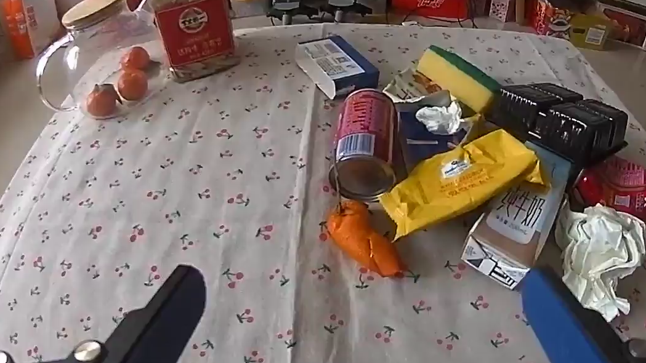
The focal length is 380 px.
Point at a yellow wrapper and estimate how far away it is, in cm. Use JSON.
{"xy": [451, 183], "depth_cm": 26.8}
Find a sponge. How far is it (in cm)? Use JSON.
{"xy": [451, 71], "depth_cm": 34.5}
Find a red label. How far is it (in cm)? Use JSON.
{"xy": [194, 30], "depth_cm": 37.6}
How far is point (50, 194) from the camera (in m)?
0.285
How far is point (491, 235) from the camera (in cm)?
22.9
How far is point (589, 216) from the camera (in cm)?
23.2
